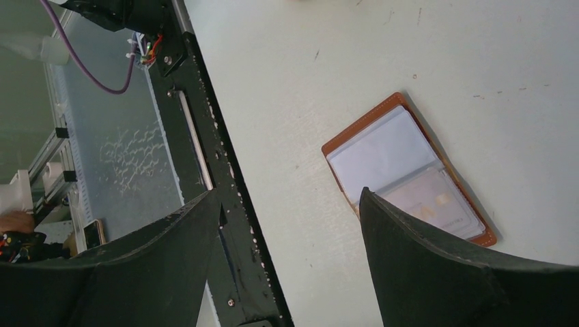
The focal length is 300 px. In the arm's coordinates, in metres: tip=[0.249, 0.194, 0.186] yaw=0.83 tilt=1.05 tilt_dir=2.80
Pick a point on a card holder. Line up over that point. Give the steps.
Card holder: pixel (384, 157)
Spot straight below the gripper: (384, 184)
Error right in the picture ≈ 0.001 m
Error up in the picture ≈ 0.027 m
Picture right, in the arm's axes = (cos(yaw), sin(yaw)) = (cos(0.83), sin(0.83)) = (0.675, 0.738)
Picture up, in the arm's axes = (-sin(yaw), cos(yaw)) = (-0.738, 0.675)
Move = error right × picture right + error up × picture up = 0.001 × (0.675, 0.738) + 0.027 × (-0.738, 0.675) = (-0.019, 0.019) m
Goal = tip + move = (0.249, 0.194) + (-0.019, 0.019) = (0.230, 0.213) m
Distance to move = √((-0.019)² + 0.019²) = 0.027 m
Already lined up (within 0.02 m)? 0.027 ≥ 0.02, so no
